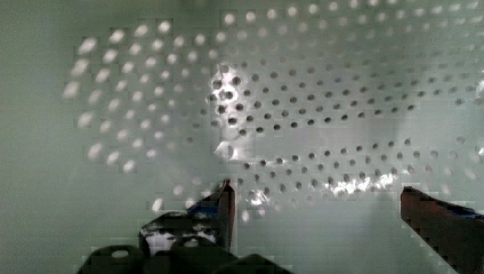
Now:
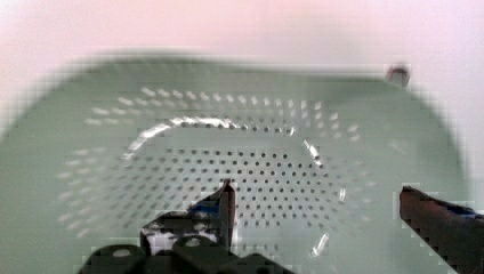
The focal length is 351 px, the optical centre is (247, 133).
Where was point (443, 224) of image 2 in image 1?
on the gripper
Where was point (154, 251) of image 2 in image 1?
on the gripper
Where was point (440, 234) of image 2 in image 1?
on the gripper
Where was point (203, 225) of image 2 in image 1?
on the gripper
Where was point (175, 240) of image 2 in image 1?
on the gripper
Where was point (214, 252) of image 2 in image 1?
on the gripper
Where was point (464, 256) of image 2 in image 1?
on the gripper
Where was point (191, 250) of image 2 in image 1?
on the gripper
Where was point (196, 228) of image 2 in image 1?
on the gripper
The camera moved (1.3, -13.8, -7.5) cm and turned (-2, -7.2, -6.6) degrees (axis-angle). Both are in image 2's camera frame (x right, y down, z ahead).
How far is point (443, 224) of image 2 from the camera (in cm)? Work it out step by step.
Match in image 1: it moves with the camera, so can't triangulate
Depth ≈ 13.6 cm
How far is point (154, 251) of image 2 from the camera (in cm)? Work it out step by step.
Match in image 1: it moves with the camera, so can't triangulate
Depth ≈ 10.5 cm
